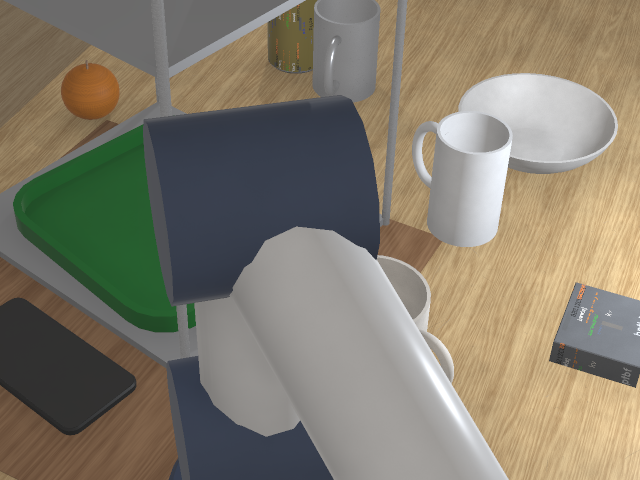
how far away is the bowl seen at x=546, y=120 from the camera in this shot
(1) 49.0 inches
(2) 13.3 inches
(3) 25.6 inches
1
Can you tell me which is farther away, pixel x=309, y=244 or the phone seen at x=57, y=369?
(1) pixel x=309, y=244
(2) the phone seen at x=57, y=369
2
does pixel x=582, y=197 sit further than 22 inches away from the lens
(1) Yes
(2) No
1
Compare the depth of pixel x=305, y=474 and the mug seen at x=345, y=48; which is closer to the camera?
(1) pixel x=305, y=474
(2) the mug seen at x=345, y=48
1
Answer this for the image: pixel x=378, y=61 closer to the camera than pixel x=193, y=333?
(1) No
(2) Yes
1
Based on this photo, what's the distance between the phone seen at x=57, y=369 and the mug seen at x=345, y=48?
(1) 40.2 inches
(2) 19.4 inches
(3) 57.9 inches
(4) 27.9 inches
2
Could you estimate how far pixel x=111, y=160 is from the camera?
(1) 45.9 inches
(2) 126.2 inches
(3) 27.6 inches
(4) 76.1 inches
1
